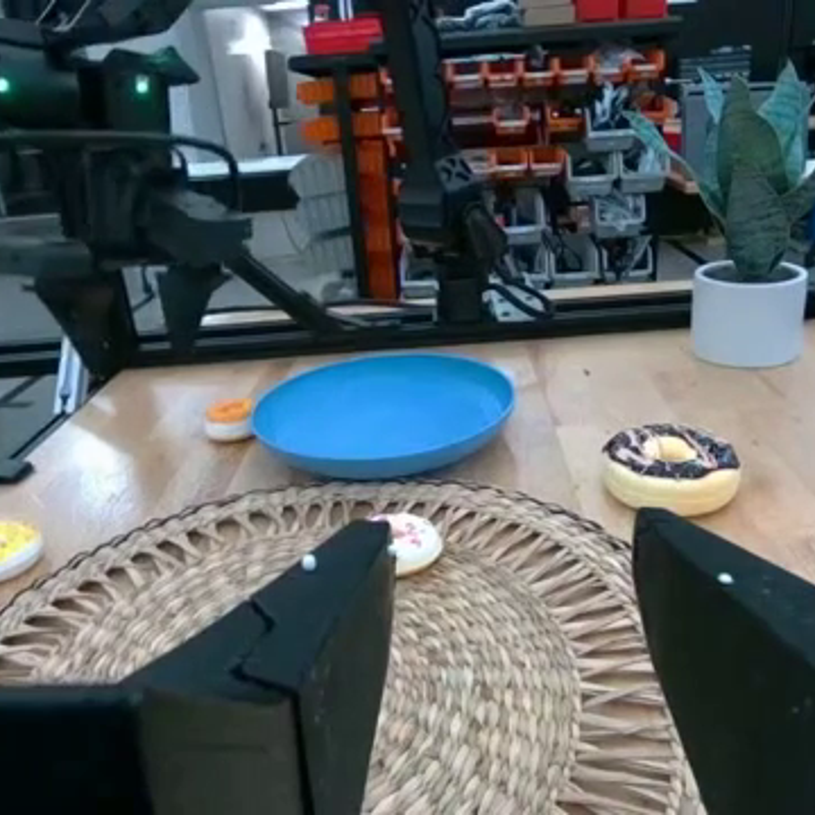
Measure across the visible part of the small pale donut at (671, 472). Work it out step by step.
Physical size ≈ 7.6 cm
Edges: (606, 457), (738, 479)
Size in the image = sqrt((738 - 606)^2 + (479 - 457)^2) = 134 px
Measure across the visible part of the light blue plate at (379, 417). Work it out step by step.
Physical size ≈ 18.5 cm
Edges: (254, 426), (509, 408)
Size in the image = sqrt((509 - 254)^2 + (426 - 408)^2) = 256 px
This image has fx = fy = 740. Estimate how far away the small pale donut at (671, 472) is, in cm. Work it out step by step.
Distance from the camera = focal length * physical size / size in the image = 740 * 7.6 / 134 = 42.0 cm
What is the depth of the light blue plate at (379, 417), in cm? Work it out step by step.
Distance from the camera = focal length * physical size / size in the image = 740 * 18.5 / 256 = 53.5 cm
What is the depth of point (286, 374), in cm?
71.0
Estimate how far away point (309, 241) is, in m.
2.71
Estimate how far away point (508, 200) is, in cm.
226.0
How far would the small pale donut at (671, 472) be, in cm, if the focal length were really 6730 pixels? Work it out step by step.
Distance from the camera = focal length * physical size / size in the image = 6730 * 7.6 / 134 = 381.7 cm
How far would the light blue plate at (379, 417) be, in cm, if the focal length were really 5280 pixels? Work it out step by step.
Distance from the camera = focal length * physical size / size in the image = 5280 * 18.5 / 256 = 381.6 cm
